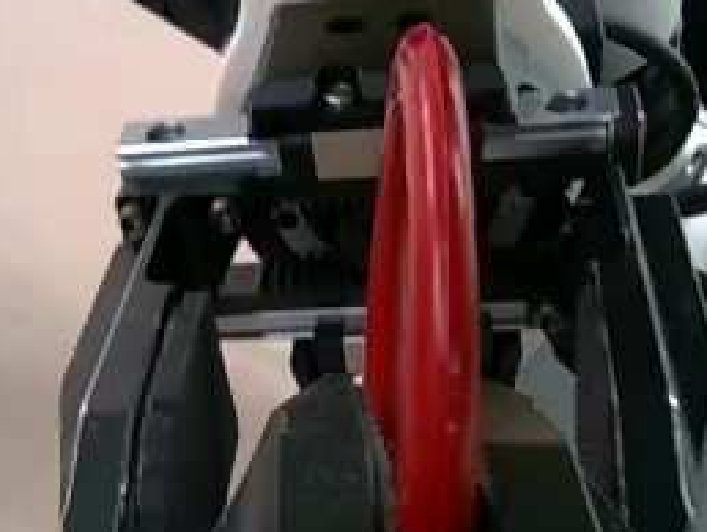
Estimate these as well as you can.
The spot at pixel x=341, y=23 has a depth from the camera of 166 mm.
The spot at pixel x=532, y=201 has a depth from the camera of 155 mm.
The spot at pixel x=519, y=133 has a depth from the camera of 148 mm.
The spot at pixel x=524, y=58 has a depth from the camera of 173 mm.
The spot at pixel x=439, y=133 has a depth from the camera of 85 mm.
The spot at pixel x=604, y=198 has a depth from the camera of 153 mm.
